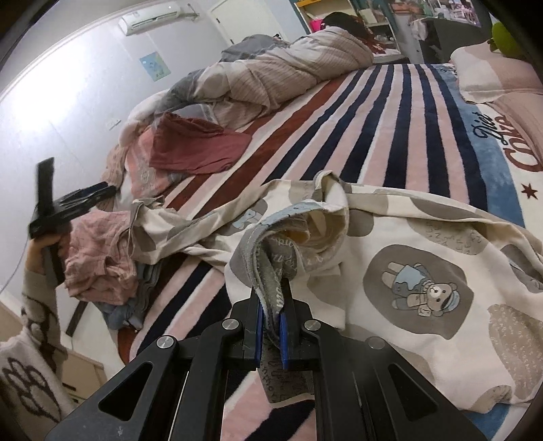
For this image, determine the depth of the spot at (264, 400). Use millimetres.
about 144 mm

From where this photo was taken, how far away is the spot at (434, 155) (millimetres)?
about 233 mm

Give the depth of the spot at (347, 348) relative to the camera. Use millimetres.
about 67 mm

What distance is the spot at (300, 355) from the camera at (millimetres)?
about 67 mm

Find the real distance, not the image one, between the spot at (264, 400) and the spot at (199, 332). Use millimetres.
about 117 mm

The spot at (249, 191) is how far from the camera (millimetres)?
about 342 mm

